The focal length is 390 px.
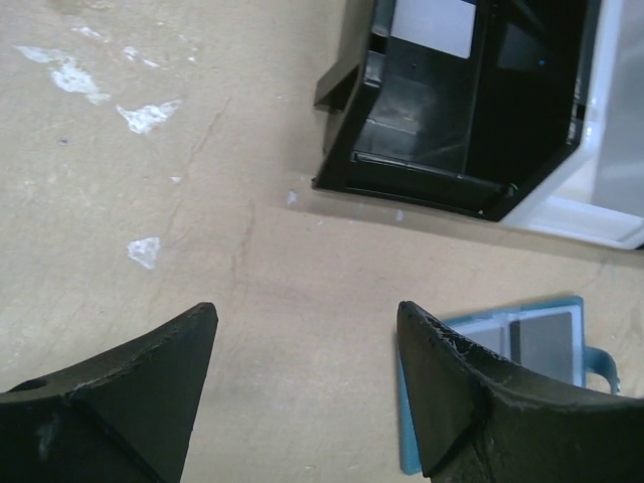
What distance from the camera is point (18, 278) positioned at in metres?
0.190

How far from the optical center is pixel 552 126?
0.654 feet

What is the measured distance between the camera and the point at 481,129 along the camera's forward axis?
248 mm

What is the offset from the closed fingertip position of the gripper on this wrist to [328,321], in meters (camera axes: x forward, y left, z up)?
(0.094, -0.009, -0.022)

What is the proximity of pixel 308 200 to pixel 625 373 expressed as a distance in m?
0.312

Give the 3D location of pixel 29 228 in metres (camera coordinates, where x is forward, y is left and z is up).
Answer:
(0.190, 0.146, 0.008)

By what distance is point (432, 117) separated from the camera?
24.9cm

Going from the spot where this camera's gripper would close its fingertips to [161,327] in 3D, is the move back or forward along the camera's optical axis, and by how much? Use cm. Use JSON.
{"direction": "back", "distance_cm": 3.6}

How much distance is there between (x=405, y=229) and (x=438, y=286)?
0.152 feet

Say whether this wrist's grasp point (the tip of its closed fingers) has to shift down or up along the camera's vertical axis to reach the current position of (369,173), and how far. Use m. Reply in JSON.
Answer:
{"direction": "up", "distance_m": 0.062}

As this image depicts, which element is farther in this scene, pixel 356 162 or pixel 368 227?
pixel 368 227

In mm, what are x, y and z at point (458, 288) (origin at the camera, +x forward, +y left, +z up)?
(270, -91, -30)

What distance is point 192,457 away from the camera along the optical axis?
22.2 cm

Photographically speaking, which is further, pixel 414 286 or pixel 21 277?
pixel 414 286

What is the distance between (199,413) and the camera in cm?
22.2

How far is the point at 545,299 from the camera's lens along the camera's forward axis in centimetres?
29.5

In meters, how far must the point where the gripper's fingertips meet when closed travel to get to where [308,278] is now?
0.088

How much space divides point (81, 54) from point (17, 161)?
61 mm

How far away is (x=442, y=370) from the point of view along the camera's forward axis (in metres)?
0.093

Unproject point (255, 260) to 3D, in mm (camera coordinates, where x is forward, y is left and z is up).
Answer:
(225, 41, -9)

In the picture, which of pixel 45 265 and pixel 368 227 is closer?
pixel 45 265

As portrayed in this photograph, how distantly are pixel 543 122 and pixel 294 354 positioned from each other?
190mm

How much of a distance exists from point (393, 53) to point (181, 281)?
7.28 inches

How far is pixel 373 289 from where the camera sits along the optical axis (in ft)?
0.819

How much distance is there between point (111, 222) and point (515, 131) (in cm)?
22.7
